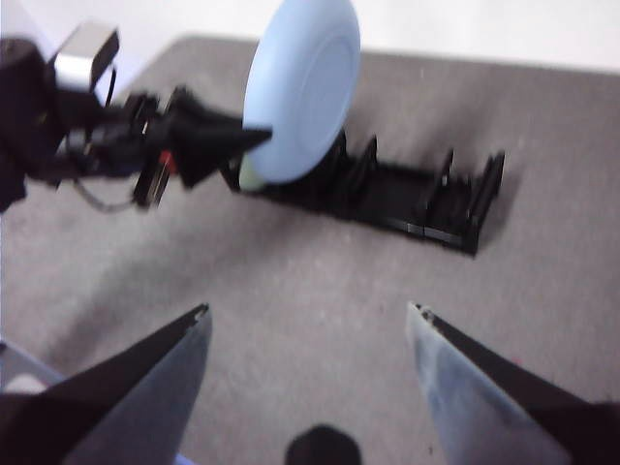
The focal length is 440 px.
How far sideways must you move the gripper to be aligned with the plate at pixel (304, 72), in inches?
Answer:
0.5 inches to the left
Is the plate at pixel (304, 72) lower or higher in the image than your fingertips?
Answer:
Higher
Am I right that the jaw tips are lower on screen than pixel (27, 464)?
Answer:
No
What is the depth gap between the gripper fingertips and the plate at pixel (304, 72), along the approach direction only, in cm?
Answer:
Roughly 33.2 centimetres
